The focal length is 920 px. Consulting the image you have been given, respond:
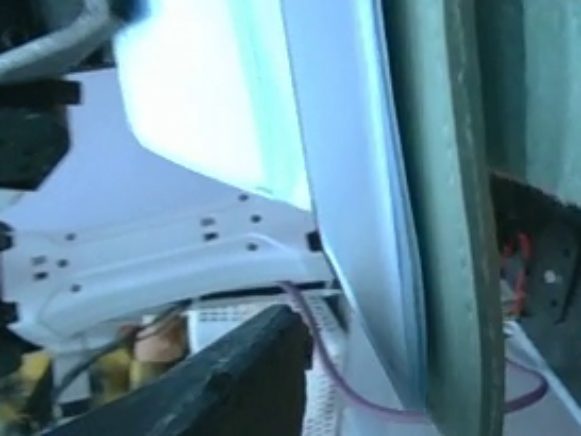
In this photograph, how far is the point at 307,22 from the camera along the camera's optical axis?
108 millimetres

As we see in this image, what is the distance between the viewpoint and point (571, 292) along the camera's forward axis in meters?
0.58

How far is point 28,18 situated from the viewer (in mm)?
254

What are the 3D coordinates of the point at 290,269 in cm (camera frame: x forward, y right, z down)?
(59.2, 0.3, 3.2)

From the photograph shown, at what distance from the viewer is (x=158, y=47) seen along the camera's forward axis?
0.20m

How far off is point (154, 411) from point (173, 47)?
97 mm

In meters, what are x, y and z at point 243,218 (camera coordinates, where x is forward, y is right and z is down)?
(0.601, -0.026, 0.000)

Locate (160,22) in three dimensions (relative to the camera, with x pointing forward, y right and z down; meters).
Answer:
(0.190, -0.024, -0.039)

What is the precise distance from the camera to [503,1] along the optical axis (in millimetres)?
92

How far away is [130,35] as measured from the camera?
8.00 inches

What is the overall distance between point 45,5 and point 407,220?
0.16 metres

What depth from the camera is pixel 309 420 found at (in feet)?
3.61

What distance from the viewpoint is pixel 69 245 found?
604 mm

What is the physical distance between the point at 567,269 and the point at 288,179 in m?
0.44

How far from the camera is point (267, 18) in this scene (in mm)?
163
